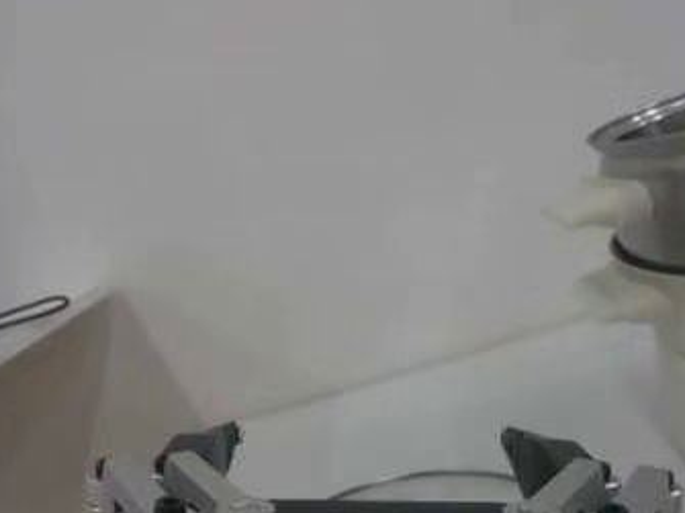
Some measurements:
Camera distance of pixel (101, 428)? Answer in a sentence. Pixel (101, 428) lies at roughly 80.5 centimeters from the camera.
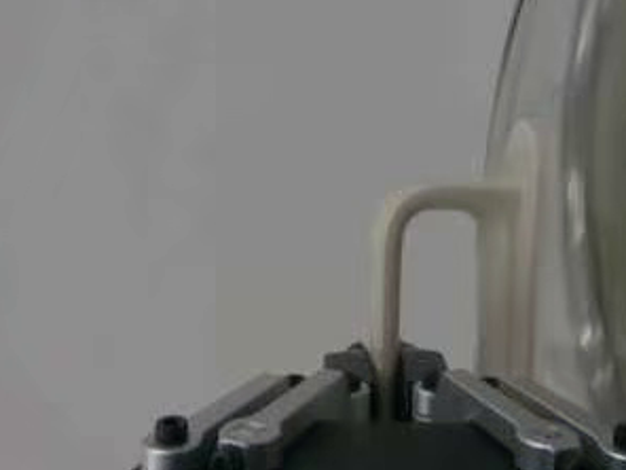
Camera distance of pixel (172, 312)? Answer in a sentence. Pixel (172, 312) lies at roughly 57.5 centimeters from the camera.
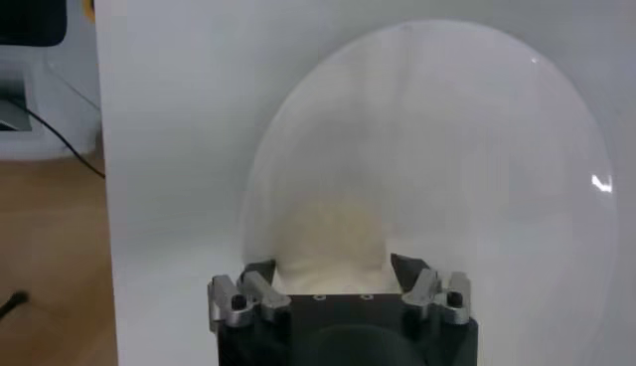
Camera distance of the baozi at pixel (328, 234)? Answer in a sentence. The baozi at pixel (328, 234) lies at roughly 24.7 centimeters from the camera.
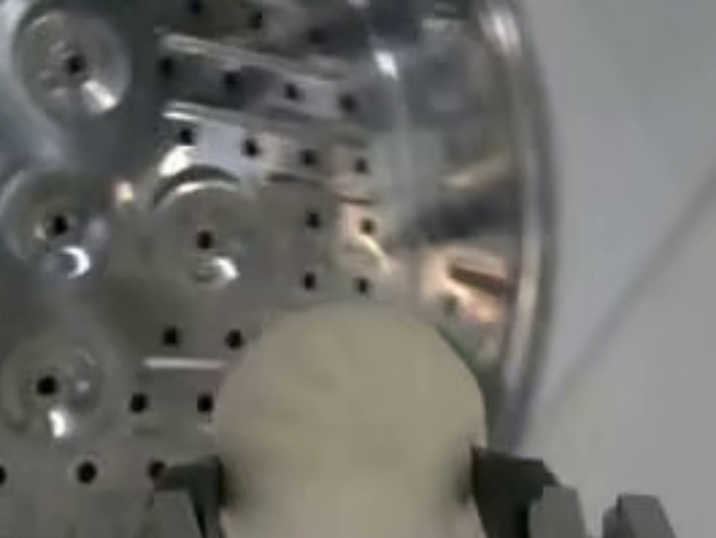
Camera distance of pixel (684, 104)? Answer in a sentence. Pixel (684, 104) lies at roughly 67.7 centimeters from the camera.
